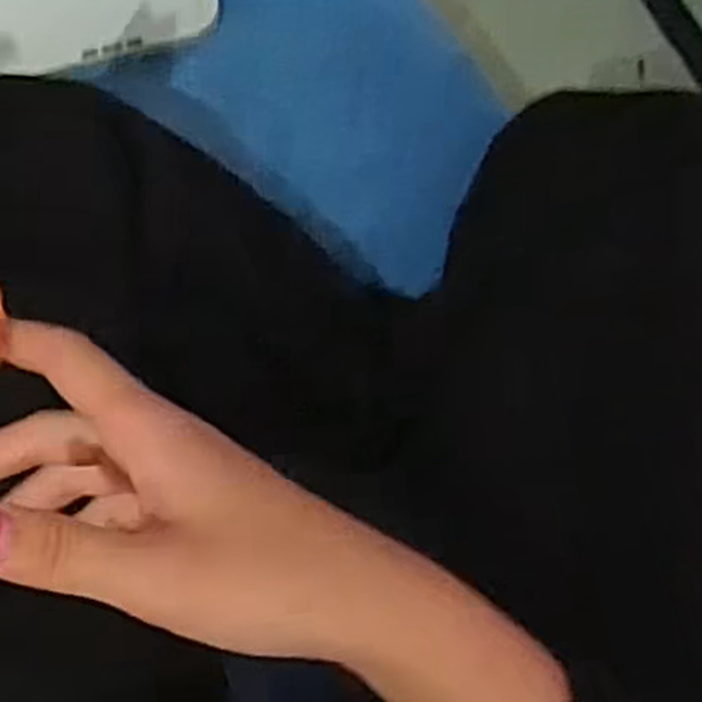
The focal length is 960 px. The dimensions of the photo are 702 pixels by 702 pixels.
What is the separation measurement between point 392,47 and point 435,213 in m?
0.106

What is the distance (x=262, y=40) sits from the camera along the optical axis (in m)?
0.540

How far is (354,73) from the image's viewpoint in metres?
0.550

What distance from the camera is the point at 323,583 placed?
26.5 cm

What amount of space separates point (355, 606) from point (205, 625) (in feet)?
0.134

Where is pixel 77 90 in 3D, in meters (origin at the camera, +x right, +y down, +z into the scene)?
(-0.124, -0.118, 0.416)

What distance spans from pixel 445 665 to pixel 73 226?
0.824 ft

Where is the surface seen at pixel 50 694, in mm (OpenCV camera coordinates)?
(-116, 130, 374)

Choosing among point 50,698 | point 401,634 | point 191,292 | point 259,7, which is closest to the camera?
point 401,634

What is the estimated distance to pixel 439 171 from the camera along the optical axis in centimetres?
53.6

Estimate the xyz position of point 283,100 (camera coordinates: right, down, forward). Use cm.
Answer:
(-3.9, -14.4, 54.1)

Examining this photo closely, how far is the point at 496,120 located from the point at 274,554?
1.148 feet

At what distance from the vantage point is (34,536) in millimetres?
247

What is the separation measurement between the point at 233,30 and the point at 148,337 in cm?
21.3

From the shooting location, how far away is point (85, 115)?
1.364 feet

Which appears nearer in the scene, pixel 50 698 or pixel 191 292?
pixel 50 698

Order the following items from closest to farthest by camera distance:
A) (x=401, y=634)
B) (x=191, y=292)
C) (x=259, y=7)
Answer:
(x=401, y=634) < (x=191, y=292) < (x=259, y=7)

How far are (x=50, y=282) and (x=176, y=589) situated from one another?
0.210 metres

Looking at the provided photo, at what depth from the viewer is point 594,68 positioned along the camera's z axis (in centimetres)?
109.4

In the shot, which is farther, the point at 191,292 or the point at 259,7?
the point at 259,7

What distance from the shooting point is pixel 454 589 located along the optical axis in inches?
11.22

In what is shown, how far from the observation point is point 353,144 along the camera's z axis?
542mm
